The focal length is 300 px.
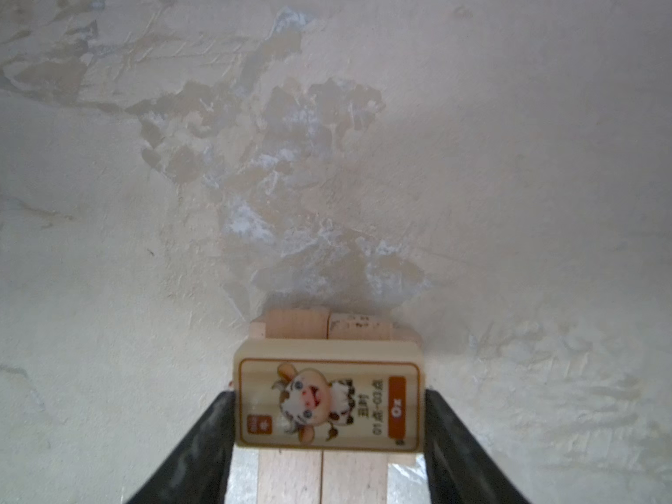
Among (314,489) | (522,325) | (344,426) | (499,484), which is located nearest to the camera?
(499,484)

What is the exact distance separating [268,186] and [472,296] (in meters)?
0.111

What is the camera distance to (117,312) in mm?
151

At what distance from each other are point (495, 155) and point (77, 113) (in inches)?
8.65

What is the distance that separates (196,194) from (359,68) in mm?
103

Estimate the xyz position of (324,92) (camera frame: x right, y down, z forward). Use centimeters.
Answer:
(-0.6, -7.6, 14.9)

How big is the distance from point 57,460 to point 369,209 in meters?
0.198

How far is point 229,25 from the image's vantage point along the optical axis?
0.504 feet

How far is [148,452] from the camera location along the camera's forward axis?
0.148 metres

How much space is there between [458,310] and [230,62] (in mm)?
164

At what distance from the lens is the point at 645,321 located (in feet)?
0.451

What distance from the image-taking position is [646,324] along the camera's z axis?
0.137 m

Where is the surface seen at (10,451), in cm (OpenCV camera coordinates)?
(-16.9, 9.7, 15.2)

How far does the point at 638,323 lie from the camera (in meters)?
0.137

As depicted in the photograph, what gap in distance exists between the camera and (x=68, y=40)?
15.9cm

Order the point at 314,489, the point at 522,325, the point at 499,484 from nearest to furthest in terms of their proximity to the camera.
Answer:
the point at 499,484 < the point at 314,489 < the point at 522,325

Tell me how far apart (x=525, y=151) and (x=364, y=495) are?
0.507 ft

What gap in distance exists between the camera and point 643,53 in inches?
5.58

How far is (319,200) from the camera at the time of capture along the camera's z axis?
0.147 meters

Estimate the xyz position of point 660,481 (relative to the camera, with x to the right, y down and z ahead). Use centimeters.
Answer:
(14.0, 9.3, 13.5)

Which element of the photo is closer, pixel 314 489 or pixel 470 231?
pixel 314 489

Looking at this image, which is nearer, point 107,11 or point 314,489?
point 314,489

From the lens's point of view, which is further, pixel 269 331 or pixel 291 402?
pixel 269 331
